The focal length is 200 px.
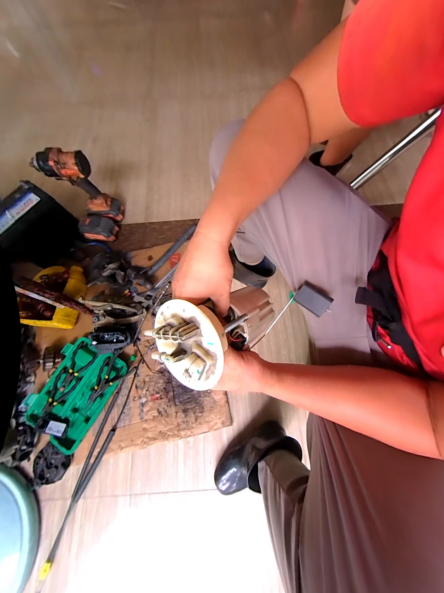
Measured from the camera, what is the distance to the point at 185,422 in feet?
2.126

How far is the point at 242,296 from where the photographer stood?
338mm

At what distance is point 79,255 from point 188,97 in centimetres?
103.8

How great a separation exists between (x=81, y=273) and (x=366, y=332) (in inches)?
34.67

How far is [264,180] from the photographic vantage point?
0.797 ft

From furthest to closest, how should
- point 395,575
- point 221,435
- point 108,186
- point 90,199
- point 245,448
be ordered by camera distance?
point 108,186 > point 90,199 > point 221,435 > point 245,448 > point 395,575

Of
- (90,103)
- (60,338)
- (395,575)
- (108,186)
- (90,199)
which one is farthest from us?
(90,103)

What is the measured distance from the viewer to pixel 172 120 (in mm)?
1096

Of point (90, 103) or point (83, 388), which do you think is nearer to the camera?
point (83, 388)

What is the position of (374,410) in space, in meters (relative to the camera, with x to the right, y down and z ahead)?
(0.199, 0.149, 0.258)

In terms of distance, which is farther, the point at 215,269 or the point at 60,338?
the point at 60,338

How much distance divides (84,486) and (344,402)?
0.835 metres

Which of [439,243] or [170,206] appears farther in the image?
[170,206]

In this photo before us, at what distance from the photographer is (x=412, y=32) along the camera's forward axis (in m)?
0.153

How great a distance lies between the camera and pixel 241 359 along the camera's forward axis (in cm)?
27.3

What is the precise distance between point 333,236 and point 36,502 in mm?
1151

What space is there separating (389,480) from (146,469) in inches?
27.02

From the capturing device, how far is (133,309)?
71.6cm

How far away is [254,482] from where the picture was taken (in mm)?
461

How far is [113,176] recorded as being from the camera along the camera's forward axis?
3.119ft

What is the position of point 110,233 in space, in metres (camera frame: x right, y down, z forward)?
(-0.461, -0.260, 0.819)

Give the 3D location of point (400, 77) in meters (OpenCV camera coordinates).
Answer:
(0.154, -0.189, 0.171)

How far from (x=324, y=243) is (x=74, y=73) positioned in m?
1.750
